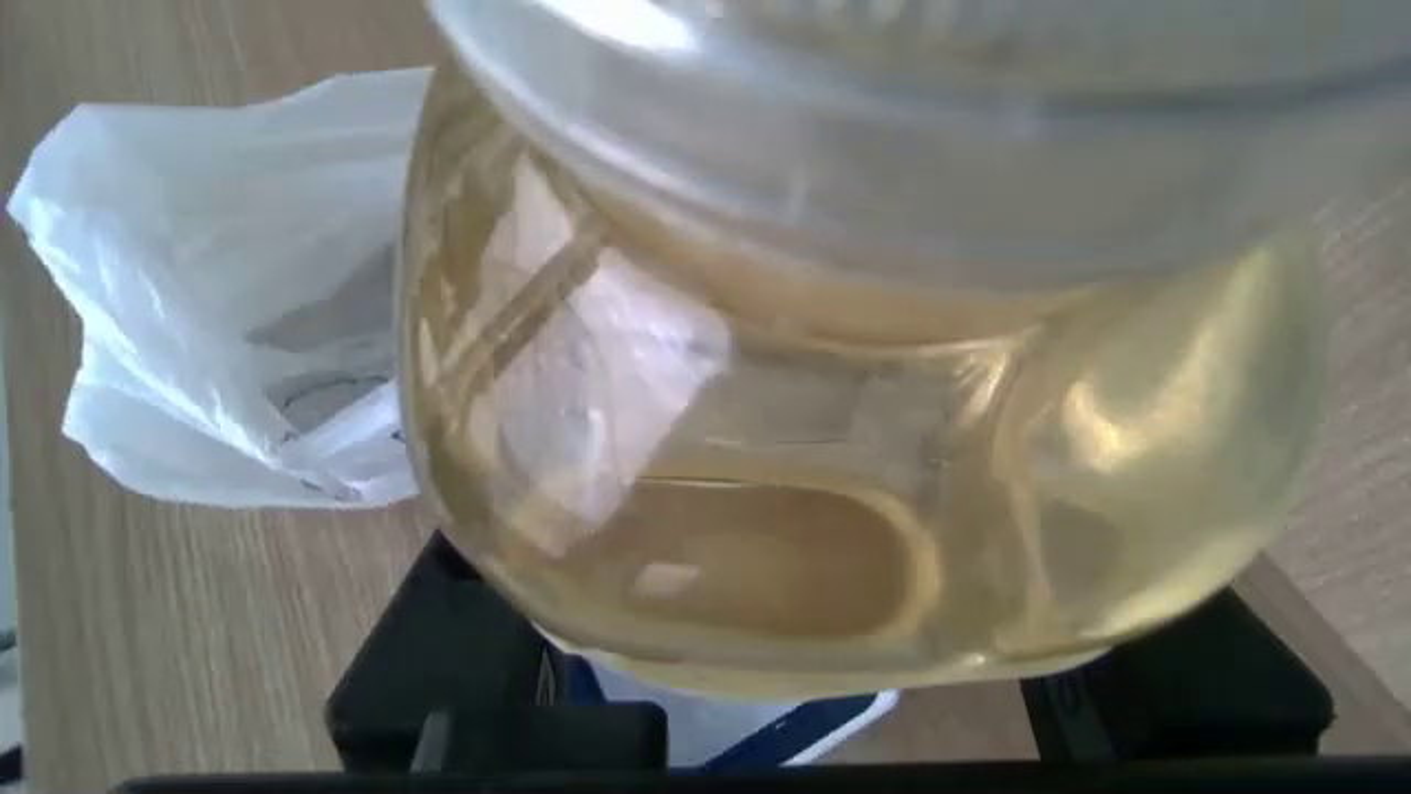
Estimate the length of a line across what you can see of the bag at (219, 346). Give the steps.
Actual span ≈ 16.8 cm
Opposite edges: (219, 109), (219, 503)
Span in pixels = 503 - 109 = 394 px
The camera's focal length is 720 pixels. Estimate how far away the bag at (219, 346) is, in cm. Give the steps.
Distance = focal length · actual span / span in pixels = 720 · 16.8 / 394 = 30.7 cm
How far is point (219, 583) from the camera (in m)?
0.271
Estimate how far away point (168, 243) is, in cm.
26.6
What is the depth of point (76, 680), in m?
0.247
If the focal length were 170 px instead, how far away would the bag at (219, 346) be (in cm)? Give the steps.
Distance = focal length · actual span / span in pixels = 170 · 16.8 / 394 = 7.2 cm
